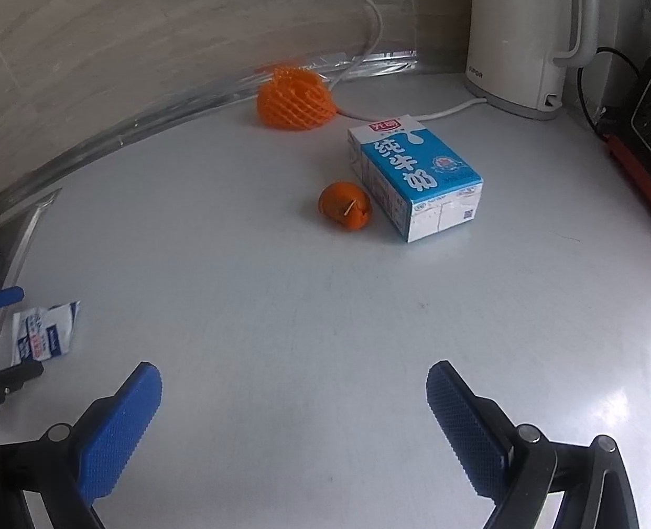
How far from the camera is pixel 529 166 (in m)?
0.27

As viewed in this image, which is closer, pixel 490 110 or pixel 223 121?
pixel 490 110

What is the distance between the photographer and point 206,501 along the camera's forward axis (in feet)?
0.46

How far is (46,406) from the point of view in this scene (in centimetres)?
17.6

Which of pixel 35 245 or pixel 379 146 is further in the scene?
pixel 35 245

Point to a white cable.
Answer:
[441,110]

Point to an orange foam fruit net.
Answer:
[294,97]

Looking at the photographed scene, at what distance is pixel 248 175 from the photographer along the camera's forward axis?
30.4 centimetres

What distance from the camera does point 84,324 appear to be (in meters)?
0.22

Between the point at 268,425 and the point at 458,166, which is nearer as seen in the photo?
the point at 268,425

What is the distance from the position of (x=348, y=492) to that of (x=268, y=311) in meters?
0.13

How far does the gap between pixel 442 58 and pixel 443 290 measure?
408 millimetres

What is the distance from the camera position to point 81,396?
18.3cm

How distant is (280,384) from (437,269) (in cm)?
12.9

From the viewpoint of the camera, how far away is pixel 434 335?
0.623 feet

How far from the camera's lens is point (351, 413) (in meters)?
0.17

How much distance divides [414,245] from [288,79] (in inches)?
8.65

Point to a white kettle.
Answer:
(525, 29)

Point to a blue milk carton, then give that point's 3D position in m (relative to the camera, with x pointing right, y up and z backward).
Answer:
[417,175], at (0.064, 0.061, -0.212)

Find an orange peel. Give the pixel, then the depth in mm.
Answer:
(343, 205), 232 mm

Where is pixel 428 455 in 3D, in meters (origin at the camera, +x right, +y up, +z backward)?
(0.059, -0.103, -0.148)

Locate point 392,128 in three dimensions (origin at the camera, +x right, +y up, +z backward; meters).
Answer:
(0.059, 0.115, -0.253)
